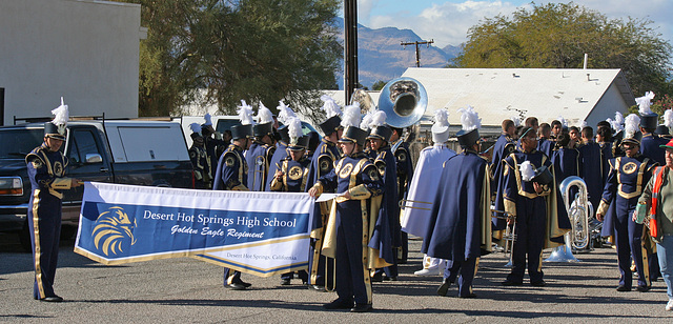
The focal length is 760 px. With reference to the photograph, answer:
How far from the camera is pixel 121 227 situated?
328 inches

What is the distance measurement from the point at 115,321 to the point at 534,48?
49550 millimetres

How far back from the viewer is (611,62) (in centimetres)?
5081

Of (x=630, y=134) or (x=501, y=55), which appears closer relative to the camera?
(x=630, y=134)

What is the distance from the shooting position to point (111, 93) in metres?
23.2

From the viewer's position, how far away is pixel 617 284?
983 cm

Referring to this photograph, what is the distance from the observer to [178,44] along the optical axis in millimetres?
28625

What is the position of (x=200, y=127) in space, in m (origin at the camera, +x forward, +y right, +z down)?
(17.98, -3.24, -0.81)

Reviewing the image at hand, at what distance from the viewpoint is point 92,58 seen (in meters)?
22.7

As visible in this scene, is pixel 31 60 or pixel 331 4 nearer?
pixel 31 60

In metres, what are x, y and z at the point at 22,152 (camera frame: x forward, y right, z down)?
(12.49, -5.19, -0.17)

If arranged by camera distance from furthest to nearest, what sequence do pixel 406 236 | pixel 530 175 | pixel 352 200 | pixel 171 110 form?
pixel 171 110, pixel 406 236, pixel 530 175, pixel 352 200

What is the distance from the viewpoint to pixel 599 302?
339 inches

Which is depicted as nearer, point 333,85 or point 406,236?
point 406,236

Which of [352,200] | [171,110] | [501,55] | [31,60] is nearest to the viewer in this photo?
[352,200]

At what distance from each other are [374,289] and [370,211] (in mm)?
1846

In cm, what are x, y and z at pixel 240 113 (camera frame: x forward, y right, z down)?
(1110, -141, -72)

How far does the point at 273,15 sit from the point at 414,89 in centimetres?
1263

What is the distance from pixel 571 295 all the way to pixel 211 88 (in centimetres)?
2214

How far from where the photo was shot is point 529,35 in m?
54.5

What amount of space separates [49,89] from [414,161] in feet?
38.4

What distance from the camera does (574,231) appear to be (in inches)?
493

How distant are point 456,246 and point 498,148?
12.8 ft
